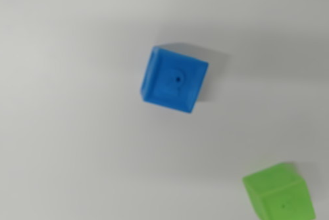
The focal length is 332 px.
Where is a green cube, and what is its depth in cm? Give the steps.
Location: (280, 195)
Opposite edges: (253, 208), (306, 187)
Apparent size = √((306 - 253)² + (208 - 187)²) = 57 px
Actual size ≈ 6.8 cm
Distance from the camera = focal length · actual size / apparent size = 332 · 6.8 / 57 = 39.6 cm
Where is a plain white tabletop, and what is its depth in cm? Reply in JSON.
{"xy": [39, 120], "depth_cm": 40.8}
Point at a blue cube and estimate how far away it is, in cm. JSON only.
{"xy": [173, 78], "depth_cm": 34.3}
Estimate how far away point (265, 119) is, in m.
0.403
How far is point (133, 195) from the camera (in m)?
0.437
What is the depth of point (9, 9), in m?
0.369
